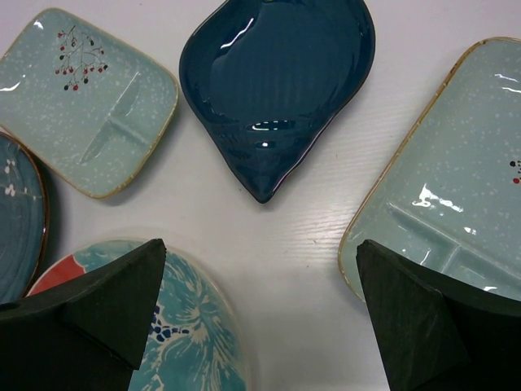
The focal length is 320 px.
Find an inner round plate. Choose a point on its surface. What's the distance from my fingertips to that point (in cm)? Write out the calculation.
Where the fingertips would meet: pixel (260, 246), depth ≈ 14.9 cm
Inner round plate: pixel (22, 191), depth ≈ 30.4 cm
Forward = object depth − fingertip depth = 30.4 − 14.9 = 15.5 cm
Right of the fingertips ≈ -23.1 cm
Down from the fingertips ≈ -3.0 cm
Straight-line distance = √(forward² + right² + down²) = √(15.5² + (-23.1)² + (-3.0)²) = 28.0 cm
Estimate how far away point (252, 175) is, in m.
0.246
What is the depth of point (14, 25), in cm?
37.3
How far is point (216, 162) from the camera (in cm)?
28.4
